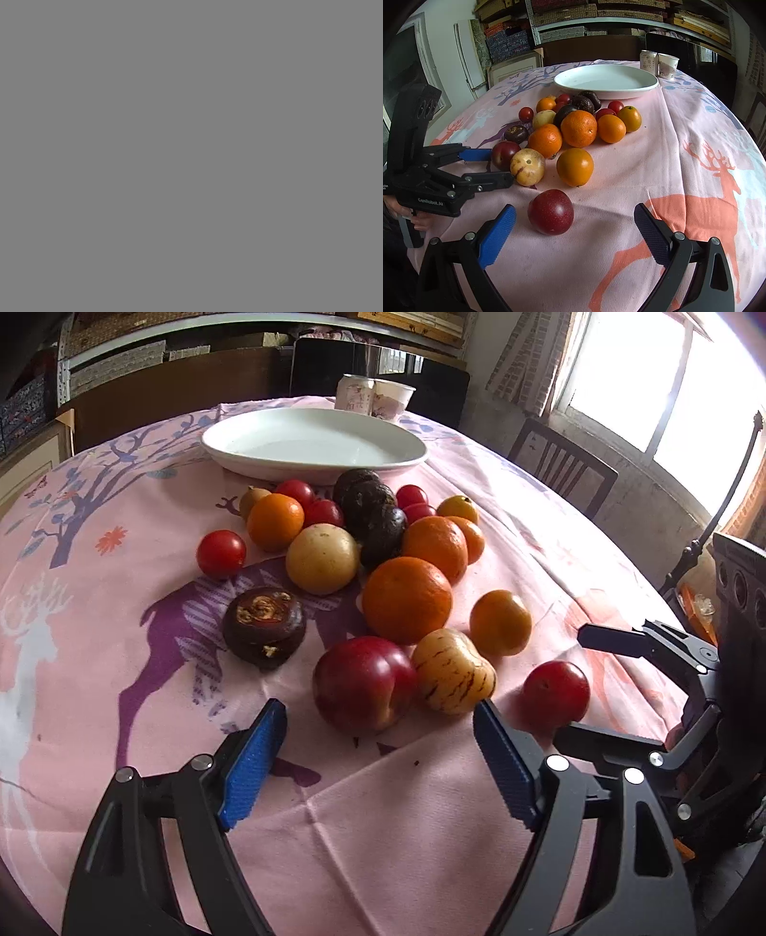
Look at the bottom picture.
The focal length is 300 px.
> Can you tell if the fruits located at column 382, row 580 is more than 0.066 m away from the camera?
yes
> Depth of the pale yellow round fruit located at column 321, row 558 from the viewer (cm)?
14.9 cm
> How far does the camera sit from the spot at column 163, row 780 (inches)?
2.4 in
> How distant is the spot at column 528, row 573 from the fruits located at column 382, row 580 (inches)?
6.0 in
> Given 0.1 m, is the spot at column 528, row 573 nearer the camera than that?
no
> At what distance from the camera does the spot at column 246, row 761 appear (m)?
0.076 m
